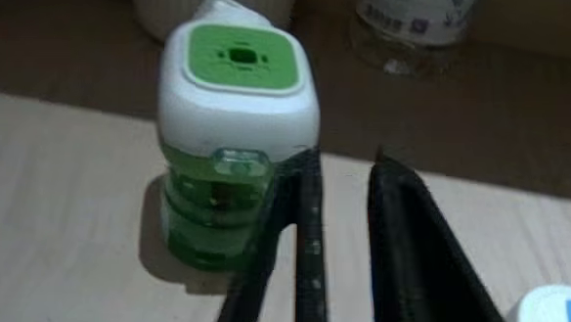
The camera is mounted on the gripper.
Prompt: Pixel [392, 91] and pixel [408, 128]: distance? Measure in cm. No need to be exact.
Response: Estimated: 3 centimetres.

Prompt: distance pixel [82, 275] and pixel [395, 43]
Measure in cm. No need to be exact.
Response: 21 centimetres or so.

Prompt: Let me know the depth of pixel [392, 91]. Measure in cm. No need to be exact.
Response: About 36 centimetres from the camera.

